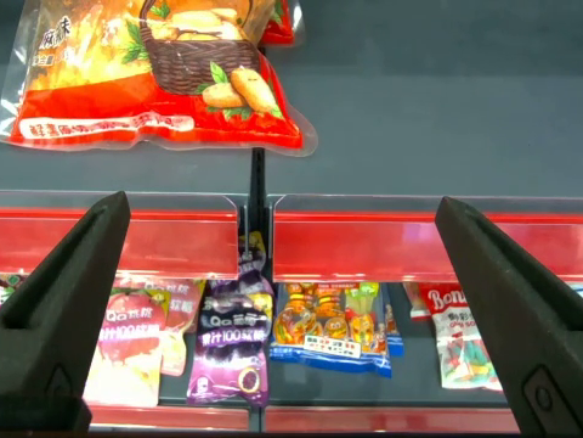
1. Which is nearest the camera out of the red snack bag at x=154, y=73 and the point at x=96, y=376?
the red snack bag at x=154, y=73
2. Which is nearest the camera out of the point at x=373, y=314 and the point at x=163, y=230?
the point at x=163, y=230
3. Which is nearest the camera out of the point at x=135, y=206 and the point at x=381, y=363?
the point at x=135, y=206
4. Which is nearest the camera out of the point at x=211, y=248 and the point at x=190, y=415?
the point at x=211, y=248
